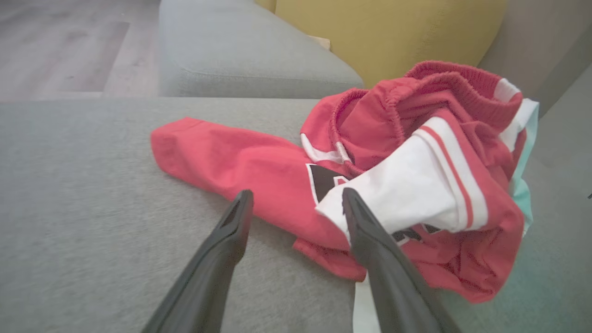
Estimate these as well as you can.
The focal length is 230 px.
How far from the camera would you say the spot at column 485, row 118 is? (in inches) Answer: Maybe 5.4 inches.
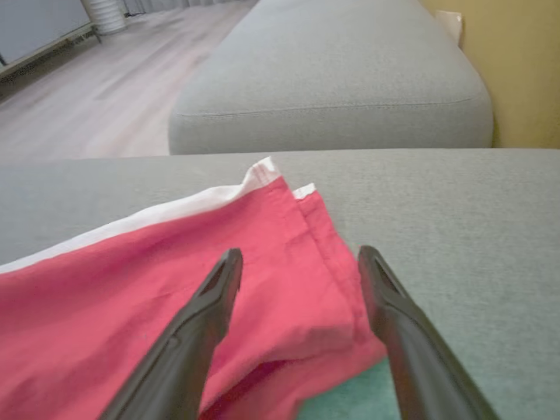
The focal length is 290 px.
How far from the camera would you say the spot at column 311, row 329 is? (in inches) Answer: Maybe 5.4 inches.
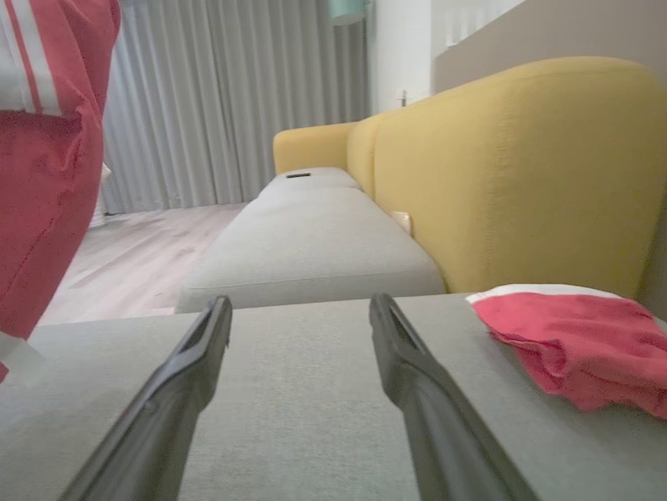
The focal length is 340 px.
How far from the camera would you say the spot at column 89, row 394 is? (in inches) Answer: Maybe 11.5 inches.
